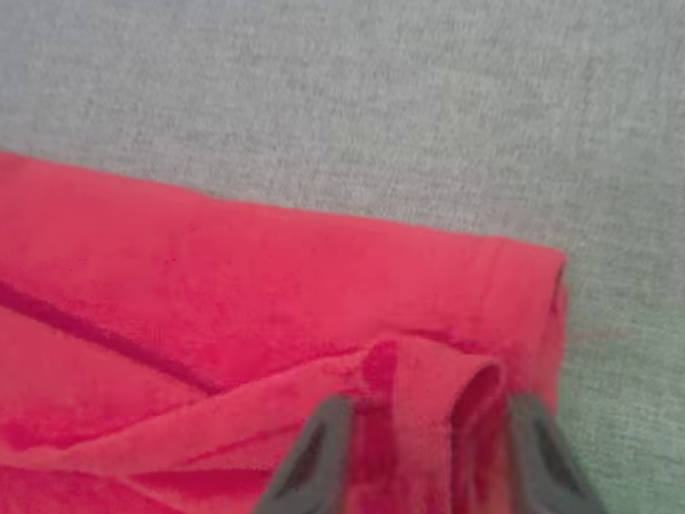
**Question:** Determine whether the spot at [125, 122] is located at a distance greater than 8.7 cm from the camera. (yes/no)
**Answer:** yes

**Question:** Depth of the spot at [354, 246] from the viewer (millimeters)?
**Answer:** 141 mm

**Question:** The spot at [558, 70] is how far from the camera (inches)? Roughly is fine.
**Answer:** 6 in

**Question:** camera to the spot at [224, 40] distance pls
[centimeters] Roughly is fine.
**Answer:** 18 cm

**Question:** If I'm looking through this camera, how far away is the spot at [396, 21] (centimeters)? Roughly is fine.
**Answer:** 17 cm

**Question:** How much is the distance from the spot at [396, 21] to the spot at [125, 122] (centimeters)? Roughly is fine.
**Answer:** 8 cm

